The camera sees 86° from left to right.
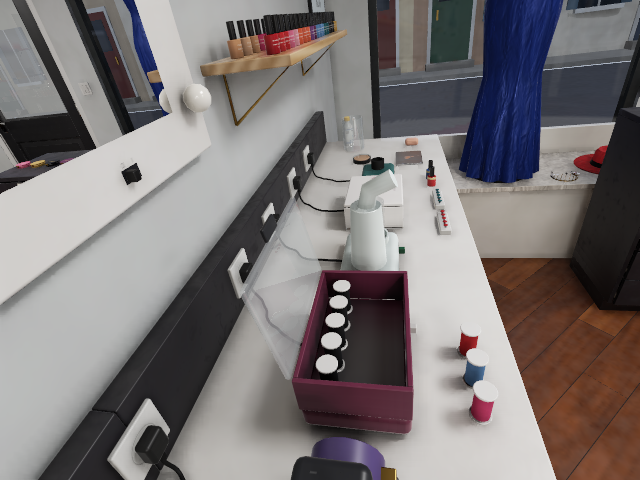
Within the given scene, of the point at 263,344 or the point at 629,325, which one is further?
the point at 629,325

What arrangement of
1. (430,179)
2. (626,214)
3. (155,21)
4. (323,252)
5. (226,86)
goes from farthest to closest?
(626,214)
(430,179)
(323,252)
(226,86)
(155,21)

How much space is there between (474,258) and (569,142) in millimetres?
1891

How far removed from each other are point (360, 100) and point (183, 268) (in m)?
1.991

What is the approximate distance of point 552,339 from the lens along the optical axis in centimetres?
164.3

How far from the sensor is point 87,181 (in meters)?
0.419

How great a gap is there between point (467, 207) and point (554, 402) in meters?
1.071

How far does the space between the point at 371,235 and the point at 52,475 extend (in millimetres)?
611

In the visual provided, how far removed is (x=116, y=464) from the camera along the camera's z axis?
43.4 cm

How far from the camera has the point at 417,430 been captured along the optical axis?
0.534m

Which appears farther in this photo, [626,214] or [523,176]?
[523,176]

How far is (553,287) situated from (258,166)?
5.888ft

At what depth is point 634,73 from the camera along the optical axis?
1998 mm

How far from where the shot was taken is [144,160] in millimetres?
514

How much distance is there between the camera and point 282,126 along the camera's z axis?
49.51 inches

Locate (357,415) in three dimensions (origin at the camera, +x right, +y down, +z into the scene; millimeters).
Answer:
(56, 263, 519)

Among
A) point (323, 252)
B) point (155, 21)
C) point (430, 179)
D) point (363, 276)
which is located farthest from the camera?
point (430, 179)

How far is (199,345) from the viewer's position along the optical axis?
0.635 m

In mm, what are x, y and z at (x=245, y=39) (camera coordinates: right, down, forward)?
(-169, -455, 786)

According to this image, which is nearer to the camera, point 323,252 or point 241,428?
point 241,428

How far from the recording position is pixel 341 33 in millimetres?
1341

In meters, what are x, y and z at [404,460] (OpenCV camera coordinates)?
(0.122, 0.319, 0.501)

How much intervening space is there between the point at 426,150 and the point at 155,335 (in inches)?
53.36
